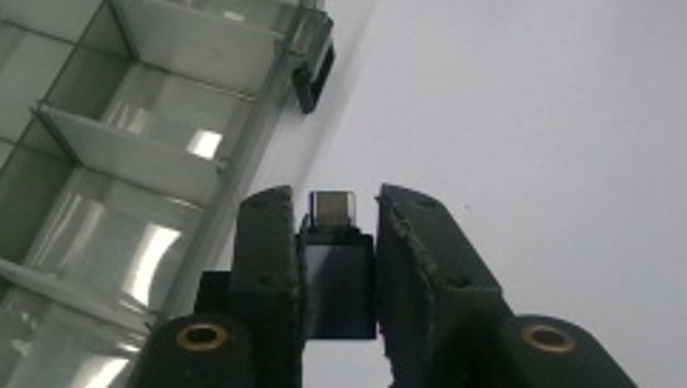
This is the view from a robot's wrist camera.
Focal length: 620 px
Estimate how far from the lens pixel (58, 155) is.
~20.3 cm
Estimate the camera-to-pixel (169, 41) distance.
~21.9 cm
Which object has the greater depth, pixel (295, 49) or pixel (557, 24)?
pixel (557, 24)
